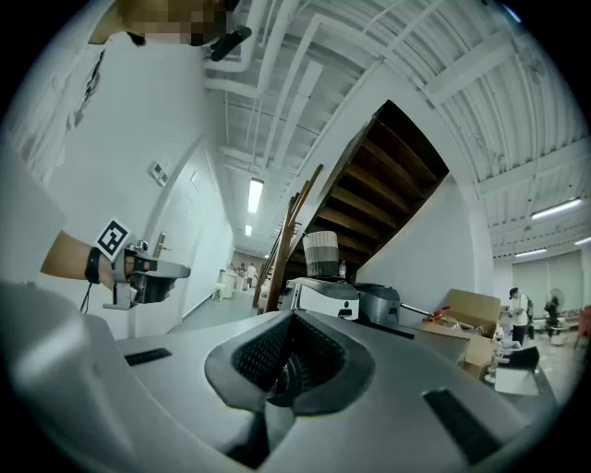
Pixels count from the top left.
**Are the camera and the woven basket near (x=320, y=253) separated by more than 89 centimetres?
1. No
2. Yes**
2.

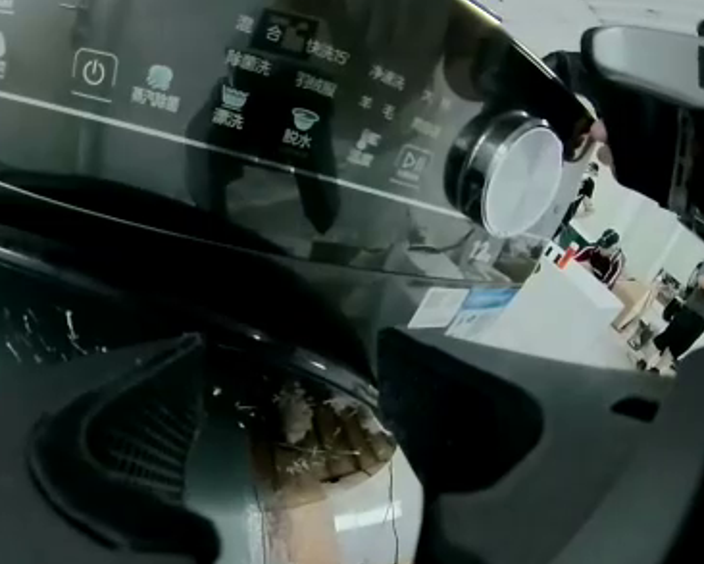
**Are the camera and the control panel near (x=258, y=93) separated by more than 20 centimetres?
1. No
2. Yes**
1.

